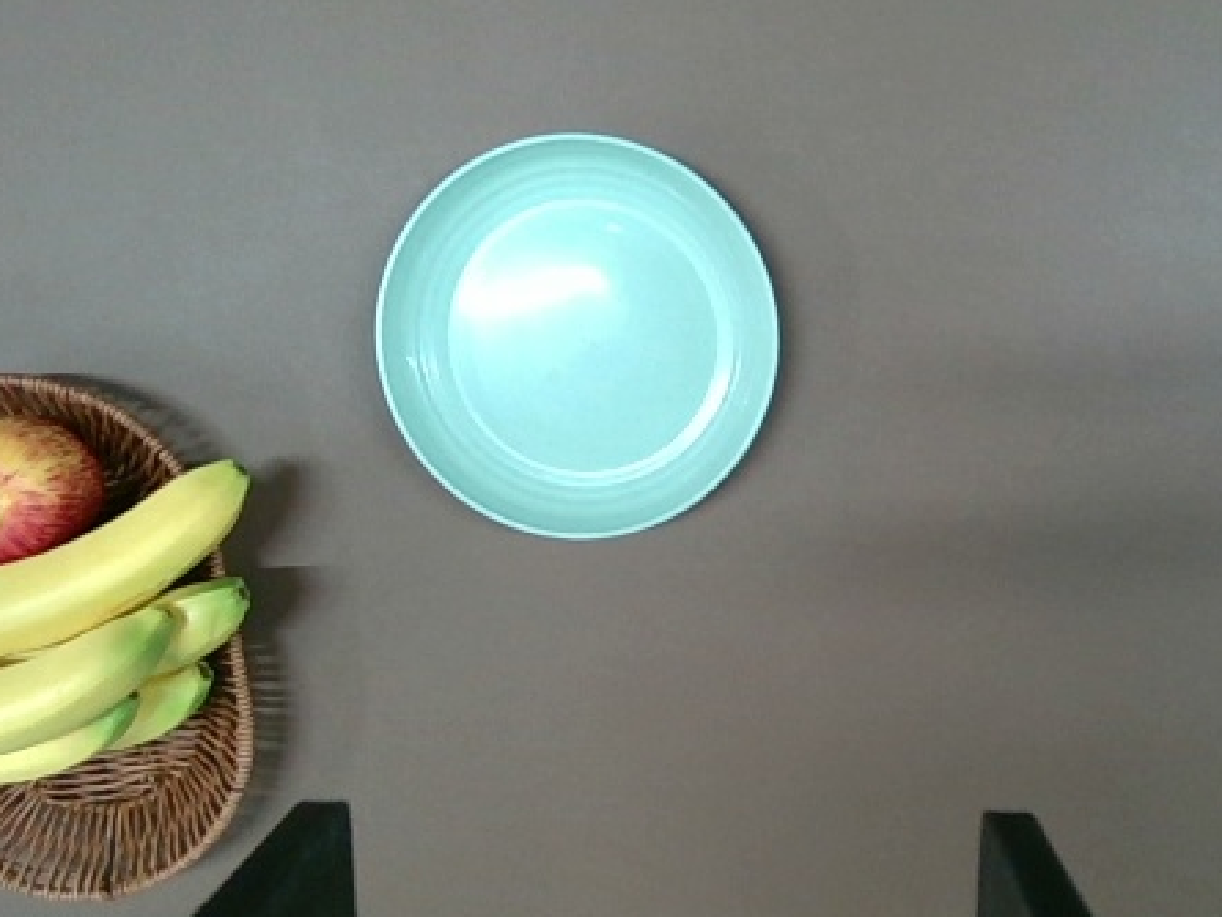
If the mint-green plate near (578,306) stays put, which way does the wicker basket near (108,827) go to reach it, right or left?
right

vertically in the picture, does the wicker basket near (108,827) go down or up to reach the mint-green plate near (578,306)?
up

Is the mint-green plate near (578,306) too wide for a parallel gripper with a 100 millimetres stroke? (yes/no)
Yes.

